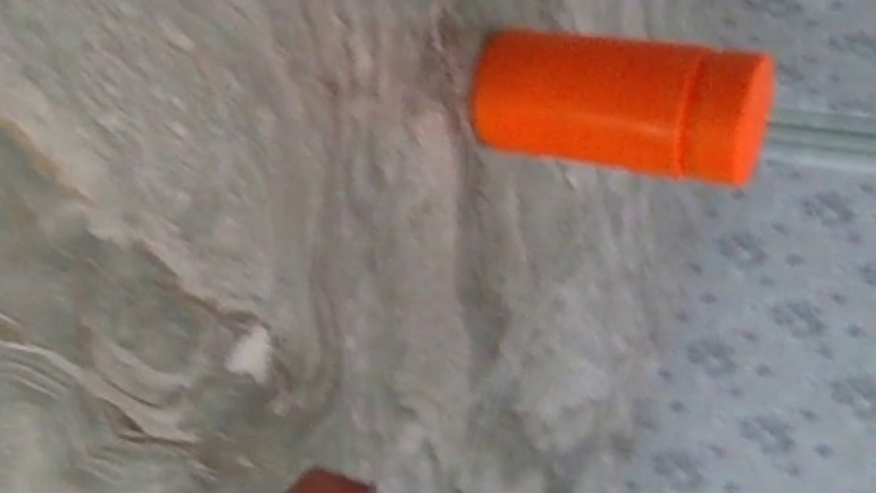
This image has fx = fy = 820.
The width across the orange cylindrical plastic bottle works out to 2 inches.
At full length, the orange cylindrical plastic bottle measures close to 4 inches.
